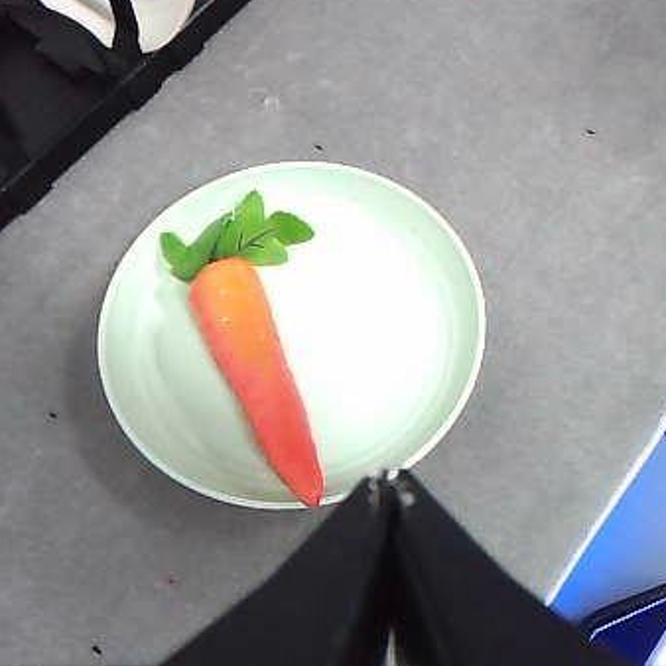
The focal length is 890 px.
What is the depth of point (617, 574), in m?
1.303
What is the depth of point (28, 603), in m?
0.431
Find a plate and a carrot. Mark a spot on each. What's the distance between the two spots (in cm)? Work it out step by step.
Plate: pixel (377, 302), depth ~ 49.5 cm
Carrot: pixel (231, 312), depth ~ 47.7 cm
Difference across the image ~ 7.8 cm
Depth difference = 49.5 - 47.7 = 1.8 cm
Total distance = sqrt(difference across the image**2 + depth difference**2) = sqrt(7.8**2 + 1.8**2) = 8.0 cm
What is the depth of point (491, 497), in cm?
44.8
